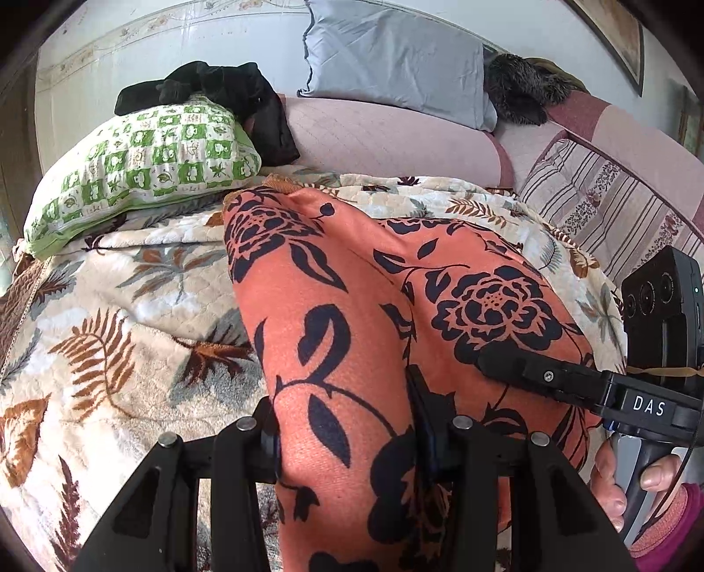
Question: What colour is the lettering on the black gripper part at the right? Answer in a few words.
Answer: White

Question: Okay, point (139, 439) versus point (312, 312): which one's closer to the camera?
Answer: Point (312, 312)

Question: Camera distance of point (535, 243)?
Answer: 533 millimetres

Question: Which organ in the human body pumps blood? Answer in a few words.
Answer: The heart

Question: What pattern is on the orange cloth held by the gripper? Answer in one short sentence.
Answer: It has a dark pattern of large flowers, stems and leaves.

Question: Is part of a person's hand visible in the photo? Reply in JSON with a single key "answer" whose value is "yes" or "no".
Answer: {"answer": "yes"}

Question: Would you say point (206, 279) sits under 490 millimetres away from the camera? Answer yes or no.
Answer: Yes

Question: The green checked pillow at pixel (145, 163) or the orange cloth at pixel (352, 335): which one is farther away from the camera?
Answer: The green checked pillow

